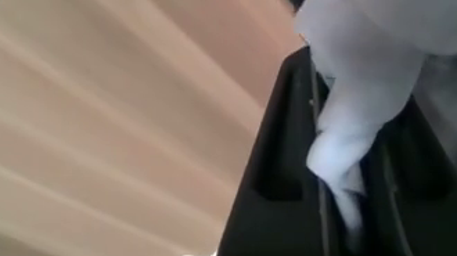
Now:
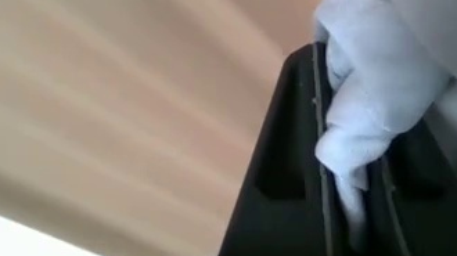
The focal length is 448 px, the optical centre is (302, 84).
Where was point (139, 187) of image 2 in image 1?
[72, 208]
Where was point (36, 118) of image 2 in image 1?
out of view
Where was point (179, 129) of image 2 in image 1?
[115, 144]
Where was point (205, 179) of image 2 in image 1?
[143, 195]
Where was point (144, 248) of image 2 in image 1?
out of view
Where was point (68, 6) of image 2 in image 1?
out of view
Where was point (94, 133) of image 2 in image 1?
[24, 152]
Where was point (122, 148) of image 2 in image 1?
[54, 167]
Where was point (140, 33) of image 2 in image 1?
[74, 46]
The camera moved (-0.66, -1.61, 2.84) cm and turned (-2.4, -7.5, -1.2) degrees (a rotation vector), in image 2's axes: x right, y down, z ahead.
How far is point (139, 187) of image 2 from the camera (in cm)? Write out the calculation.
In image 1: (72, 208)
Lens distortion: small
With the camera's turn undone = (72, 208) rotated by (2.4, 7.5, 1.2) degrees = (142, 178)
Disparity in y = 178 - 187 = -9 px, too small to triangulate
Depth by eye ≈ 117.2 cm
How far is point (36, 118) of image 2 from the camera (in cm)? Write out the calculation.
In image 1: out of view, so can't triangulate
Depth by eye ≈ 94.8 cm
